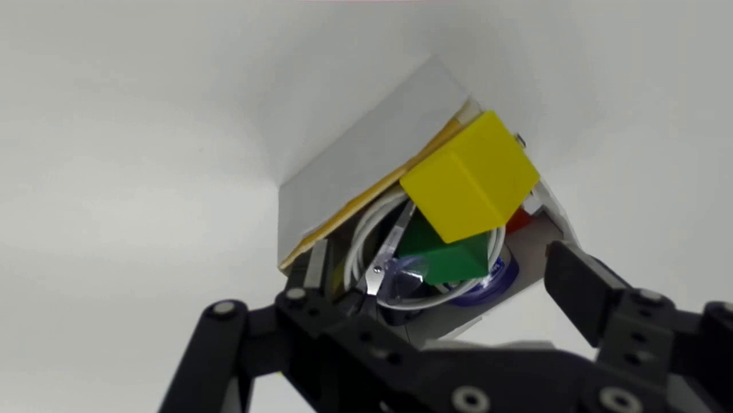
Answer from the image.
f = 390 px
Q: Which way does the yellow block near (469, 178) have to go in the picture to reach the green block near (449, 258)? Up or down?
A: Down.
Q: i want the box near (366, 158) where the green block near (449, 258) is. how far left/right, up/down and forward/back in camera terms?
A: 5.8 cm to the right; 7.1 cm down; 0.4 cm back.
